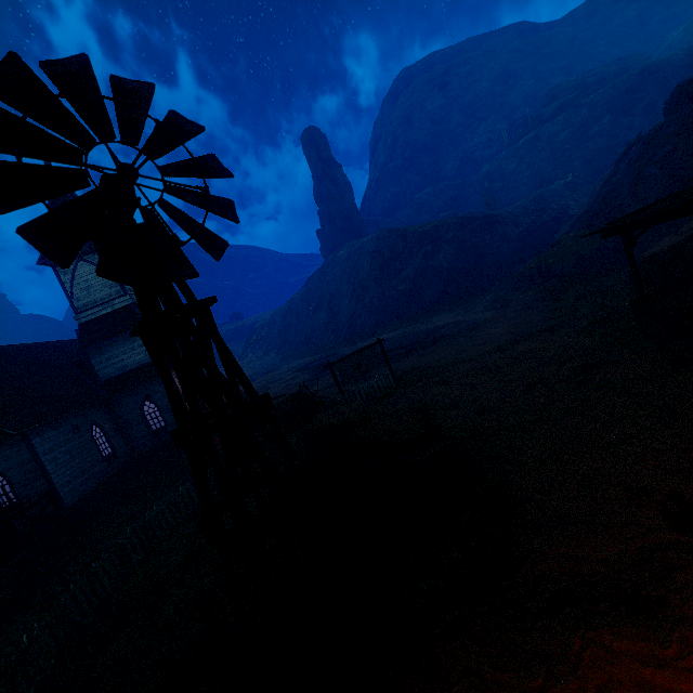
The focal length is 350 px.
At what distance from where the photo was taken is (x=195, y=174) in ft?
15.6

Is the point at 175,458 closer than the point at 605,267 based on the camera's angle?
Yes

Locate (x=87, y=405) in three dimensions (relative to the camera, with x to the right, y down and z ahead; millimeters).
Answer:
(-13741, 3127, 18359)

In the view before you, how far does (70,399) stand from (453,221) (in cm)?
4304

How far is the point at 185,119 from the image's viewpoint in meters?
4.90

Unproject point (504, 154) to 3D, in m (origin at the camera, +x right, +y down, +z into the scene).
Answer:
(30.55, -37.27, 67.19)

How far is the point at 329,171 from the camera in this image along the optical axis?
75125 millimetres

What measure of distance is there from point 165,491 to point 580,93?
80353 millimetres

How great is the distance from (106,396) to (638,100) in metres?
72.4

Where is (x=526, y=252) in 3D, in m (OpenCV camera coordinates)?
(20.02, -10.40, 38.47)

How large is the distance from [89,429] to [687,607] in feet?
75.1

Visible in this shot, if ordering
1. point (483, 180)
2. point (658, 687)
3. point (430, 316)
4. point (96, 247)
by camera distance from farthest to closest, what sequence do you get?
1. point (483, 180)
2. point (430, 316)
3. point (96, 247)
4. point (658, 687)

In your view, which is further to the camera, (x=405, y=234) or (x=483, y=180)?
(x=483, y=180)

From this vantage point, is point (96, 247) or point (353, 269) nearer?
point (96, 247)

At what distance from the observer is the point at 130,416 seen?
21000 millimetres

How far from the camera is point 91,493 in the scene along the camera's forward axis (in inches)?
663

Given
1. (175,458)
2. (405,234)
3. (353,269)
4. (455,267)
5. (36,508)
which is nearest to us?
(36,508)

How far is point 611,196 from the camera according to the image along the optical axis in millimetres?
25984

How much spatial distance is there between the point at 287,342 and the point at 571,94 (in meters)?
65.1

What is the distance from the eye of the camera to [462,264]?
39.7 meters

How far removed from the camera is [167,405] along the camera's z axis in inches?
832

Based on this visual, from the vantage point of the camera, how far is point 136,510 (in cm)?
1438

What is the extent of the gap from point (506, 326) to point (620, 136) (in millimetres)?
50798
